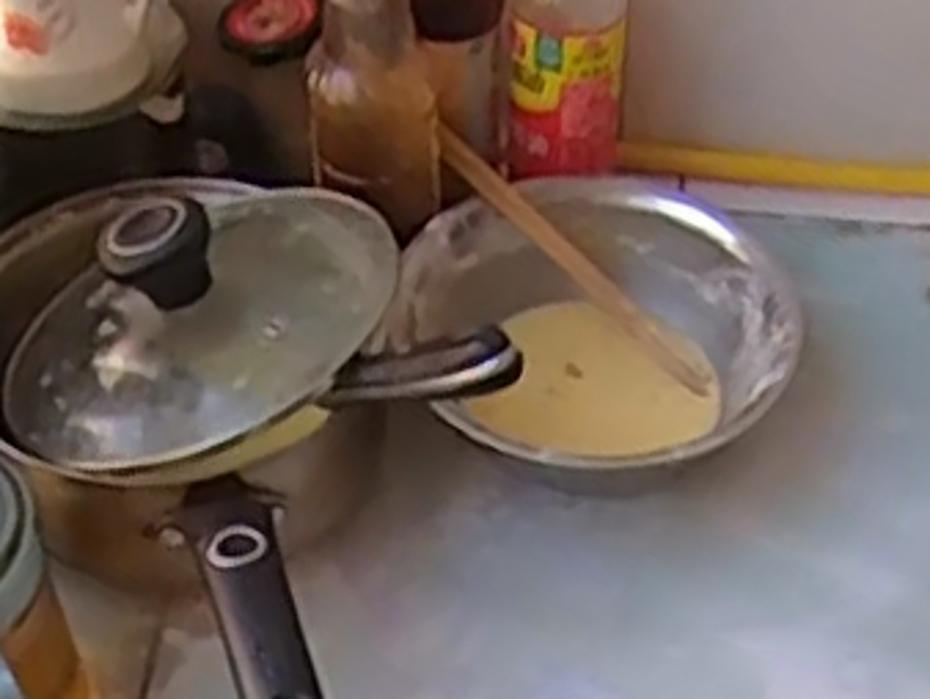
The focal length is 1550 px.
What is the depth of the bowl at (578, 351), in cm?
82.0
